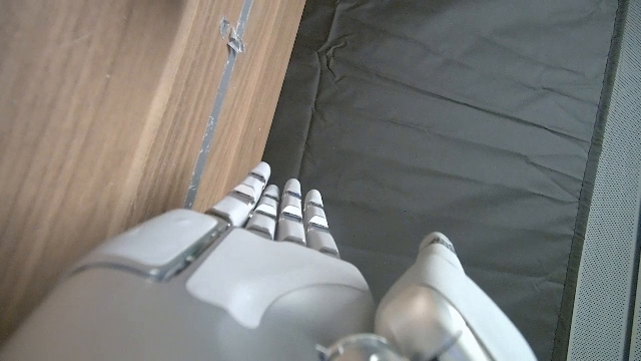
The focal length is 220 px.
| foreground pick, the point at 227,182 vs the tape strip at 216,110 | tape strip at 216,110 |
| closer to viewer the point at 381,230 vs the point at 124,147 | point at 124,147 |
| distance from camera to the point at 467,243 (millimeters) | 561 |
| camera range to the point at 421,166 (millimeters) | 549 |
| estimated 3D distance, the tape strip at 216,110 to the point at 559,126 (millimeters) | 832 |
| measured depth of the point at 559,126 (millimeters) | 598 |
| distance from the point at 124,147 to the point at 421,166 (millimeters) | 550 |
